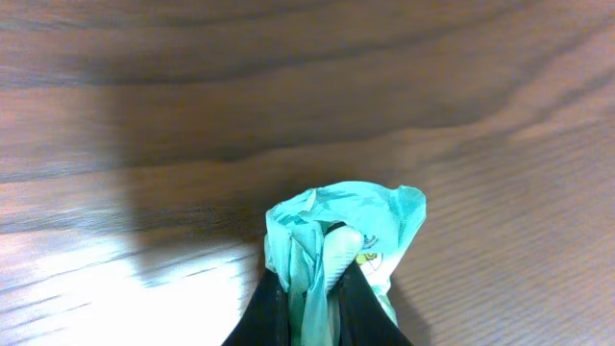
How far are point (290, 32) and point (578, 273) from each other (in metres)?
0.204

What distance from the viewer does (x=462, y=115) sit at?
0.132 m

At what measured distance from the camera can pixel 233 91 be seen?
0.334ft

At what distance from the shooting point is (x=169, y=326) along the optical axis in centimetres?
10.8

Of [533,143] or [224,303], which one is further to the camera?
[533,143]

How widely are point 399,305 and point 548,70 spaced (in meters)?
0.127

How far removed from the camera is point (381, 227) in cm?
9.4

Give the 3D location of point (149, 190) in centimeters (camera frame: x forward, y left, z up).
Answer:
(9.9, 4.9, -0.6)

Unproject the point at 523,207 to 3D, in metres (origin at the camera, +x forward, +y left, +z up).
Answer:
(0.152, -0.108, -0.017)

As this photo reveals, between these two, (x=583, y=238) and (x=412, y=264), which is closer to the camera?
(x=412, y=264)

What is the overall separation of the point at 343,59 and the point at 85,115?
8.4 cm

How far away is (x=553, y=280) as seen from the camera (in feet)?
0.553

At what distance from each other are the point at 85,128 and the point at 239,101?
46mm

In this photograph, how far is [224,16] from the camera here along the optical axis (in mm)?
97

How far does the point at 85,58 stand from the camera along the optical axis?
0.088 meters

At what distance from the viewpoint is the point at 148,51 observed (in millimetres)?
92

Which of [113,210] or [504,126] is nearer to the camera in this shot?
[113,210]
